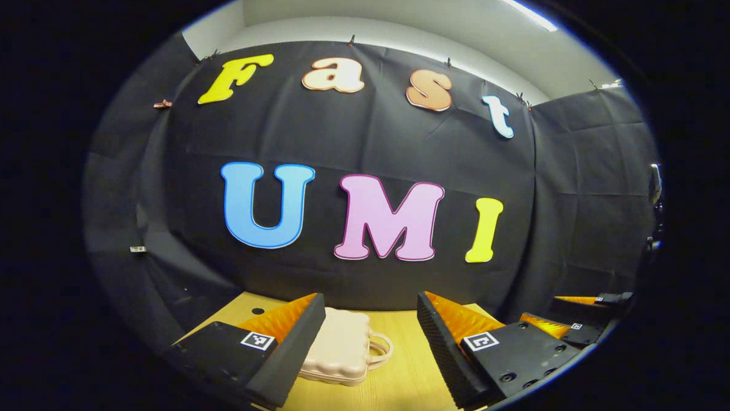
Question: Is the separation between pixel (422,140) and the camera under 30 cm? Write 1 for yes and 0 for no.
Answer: 0

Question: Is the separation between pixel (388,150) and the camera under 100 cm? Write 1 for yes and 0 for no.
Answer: 1

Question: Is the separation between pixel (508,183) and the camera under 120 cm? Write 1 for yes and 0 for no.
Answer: 1

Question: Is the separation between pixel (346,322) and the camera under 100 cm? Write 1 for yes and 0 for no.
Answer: 1

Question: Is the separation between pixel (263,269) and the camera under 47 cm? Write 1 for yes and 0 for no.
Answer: 0

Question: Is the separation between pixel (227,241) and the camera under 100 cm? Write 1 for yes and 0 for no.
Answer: 1

